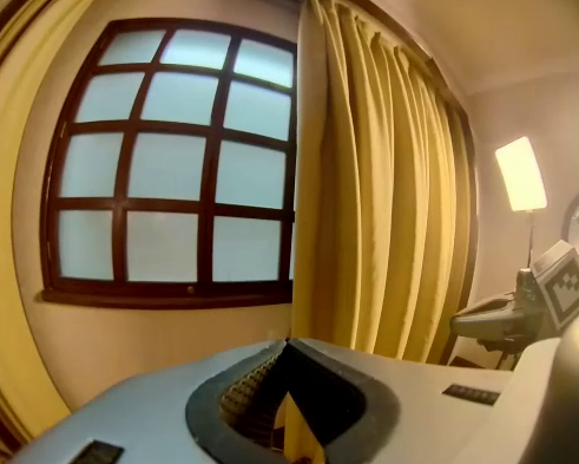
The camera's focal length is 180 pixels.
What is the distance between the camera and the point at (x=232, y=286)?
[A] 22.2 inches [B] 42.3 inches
A
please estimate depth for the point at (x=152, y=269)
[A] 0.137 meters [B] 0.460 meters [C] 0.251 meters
B
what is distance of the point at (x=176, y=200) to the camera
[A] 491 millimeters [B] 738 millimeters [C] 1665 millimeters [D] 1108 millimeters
A
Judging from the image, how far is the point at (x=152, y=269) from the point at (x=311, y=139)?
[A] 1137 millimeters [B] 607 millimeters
B
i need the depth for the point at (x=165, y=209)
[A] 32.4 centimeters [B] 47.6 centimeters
B
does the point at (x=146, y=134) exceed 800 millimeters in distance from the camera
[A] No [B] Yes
A
